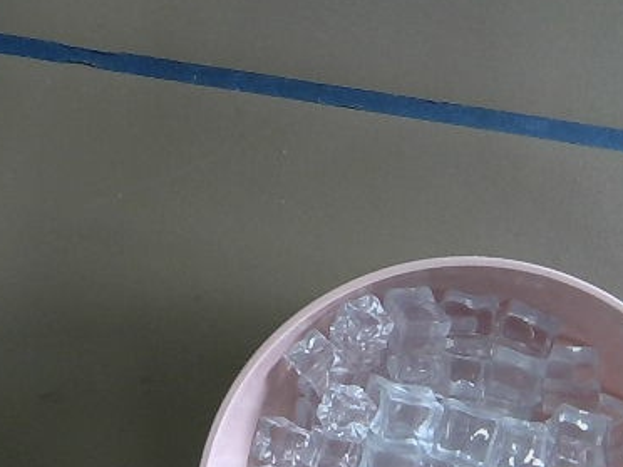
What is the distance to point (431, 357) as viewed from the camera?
1.087 feet

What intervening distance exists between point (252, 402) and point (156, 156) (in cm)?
13.7

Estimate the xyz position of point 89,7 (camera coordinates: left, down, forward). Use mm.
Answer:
(111, -113, 382)

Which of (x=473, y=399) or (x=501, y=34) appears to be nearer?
(x=473, y=399)

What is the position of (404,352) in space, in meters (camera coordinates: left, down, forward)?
(-0.039, 0.051, 0.330)

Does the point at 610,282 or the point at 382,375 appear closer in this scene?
the point at 382,375

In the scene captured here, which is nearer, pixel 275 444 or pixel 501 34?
pixel 275 444

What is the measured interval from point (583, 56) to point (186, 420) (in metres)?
0.26

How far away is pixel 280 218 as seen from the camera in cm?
38.2

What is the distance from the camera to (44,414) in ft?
1.27

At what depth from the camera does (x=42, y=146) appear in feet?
1.26

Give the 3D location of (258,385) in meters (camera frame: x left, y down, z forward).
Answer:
(0.022, 0.063, 0.316)

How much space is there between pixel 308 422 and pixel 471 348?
7.7 centimetres

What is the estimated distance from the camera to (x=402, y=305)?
0.33 meters

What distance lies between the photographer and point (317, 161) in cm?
38.1

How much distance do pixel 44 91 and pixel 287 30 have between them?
125 millimetres

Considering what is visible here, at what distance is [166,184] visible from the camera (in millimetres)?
383

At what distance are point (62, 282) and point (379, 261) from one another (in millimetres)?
159

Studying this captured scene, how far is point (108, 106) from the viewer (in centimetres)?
38.3

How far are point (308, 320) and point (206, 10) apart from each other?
0.17 metres

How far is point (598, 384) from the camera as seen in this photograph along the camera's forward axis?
33.1cm
